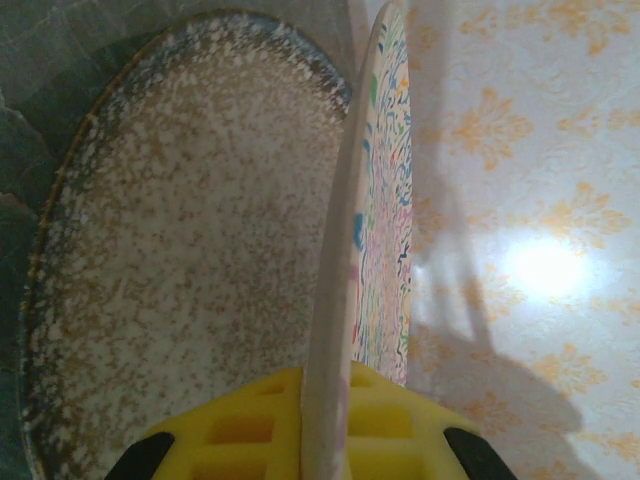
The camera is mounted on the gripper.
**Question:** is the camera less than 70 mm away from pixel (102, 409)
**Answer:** no

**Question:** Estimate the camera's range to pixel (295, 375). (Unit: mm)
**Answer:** 84 mm

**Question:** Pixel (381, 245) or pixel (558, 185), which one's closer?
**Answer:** pixel (381, 245)

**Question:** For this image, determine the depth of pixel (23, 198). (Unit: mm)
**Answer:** 116 mm

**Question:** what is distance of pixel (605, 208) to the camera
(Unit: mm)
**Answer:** 277 mm

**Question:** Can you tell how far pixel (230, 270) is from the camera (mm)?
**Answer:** 181 mm

